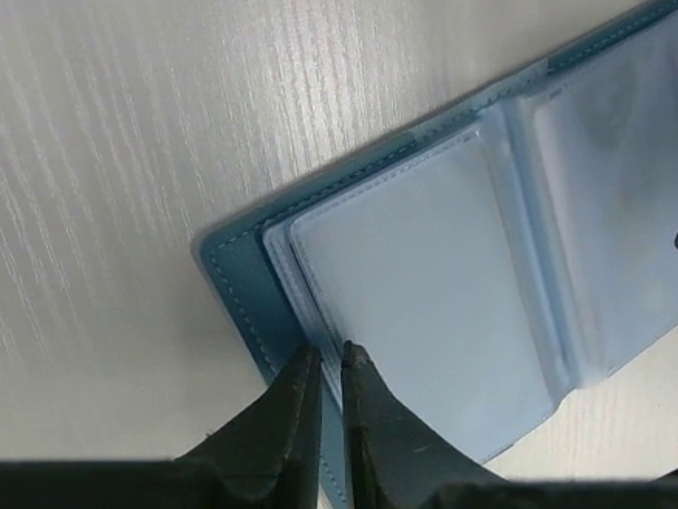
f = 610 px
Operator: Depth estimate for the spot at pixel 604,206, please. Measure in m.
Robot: 0.171 metres
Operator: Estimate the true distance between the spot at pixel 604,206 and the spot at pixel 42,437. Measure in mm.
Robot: 156 millimetres
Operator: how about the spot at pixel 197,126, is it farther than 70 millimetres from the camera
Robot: yes
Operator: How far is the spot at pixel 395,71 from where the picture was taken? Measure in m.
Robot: 0.143 metres
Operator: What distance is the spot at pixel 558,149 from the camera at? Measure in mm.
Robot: 159 millimetres
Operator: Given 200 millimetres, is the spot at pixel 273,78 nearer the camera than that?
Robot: yes
